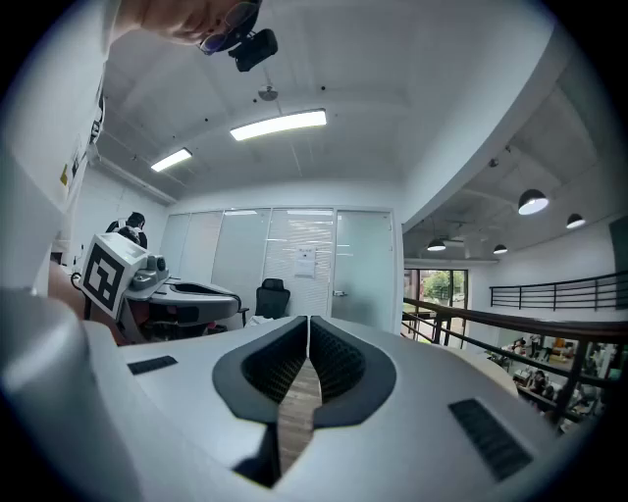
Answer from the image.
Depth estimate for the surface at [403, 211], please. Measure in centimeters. 215.7 cm
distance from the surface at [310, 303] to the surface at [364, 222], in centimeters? 153.3 cm
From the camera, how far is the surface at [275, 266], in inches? 93.7 in
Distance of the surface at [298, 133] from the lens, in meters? 2.332 m
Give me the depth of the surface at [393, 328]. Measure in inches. 72.8 in
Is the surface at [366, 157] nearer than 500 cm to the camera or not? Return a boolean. True
